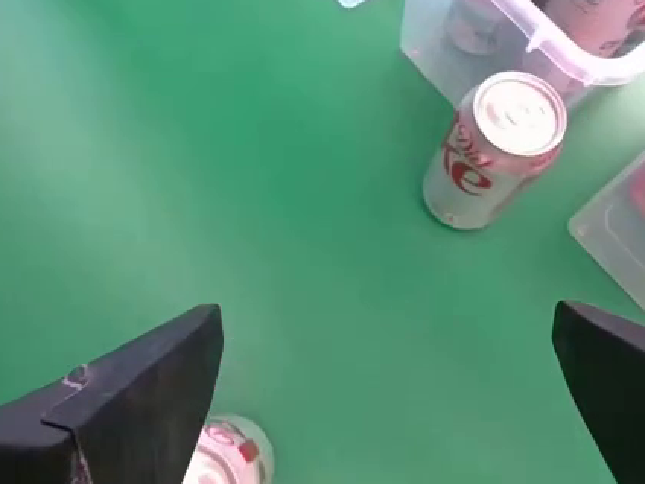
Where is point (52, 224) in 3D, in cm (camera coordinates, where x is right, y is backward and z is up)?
(-19.8, -37.3, 1.3)

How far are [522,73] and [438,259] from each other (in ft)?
0.482

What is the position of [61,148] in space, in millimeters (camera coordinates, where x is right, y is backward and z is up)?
(-200, -391, 72)

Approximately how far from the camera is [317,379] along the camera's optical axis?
345 mm

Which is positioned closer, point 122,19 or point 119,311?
point 119,311

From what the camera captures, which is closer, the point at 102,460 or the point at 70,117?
the point at 102,460

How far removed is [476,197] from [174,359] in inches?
10.60

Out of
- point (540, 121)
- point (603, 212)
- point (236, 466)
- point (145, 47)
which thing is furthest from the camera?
point (145, 47)

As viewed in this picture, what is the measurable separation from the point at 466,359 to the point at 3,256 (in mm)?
341

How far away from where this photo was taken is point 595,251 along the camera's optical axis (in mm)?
373

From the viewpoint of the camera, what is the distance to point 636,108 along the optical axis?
415 millimetres

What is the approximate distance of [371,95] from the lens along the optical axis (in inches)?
16.28

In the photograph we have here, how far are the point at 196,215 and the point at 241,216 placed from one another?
0.033 m

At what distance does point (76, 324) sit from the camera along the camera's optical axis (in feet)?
1.156

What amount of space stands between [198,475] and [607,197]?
317 mm

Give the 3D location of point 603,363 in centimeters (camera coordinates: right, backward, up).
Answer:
(5.1, -8.6, -2.2)

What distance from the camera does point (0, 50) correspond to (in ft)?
1.357

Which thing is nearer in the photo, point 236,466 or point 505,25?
point 236,466

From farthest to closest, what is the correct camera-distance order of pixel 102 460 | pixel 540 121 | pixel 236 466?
1. pixel 540 121
2. pixel 236 466
3. pixel 102 460

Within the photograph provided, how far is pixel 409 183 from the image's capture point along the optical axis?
0.391 m

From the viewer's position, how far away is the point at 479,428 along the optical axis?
0.338m

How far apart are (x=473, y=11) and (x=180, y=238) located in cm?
25.8

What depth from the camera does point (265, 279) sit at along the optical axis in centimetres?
36.5
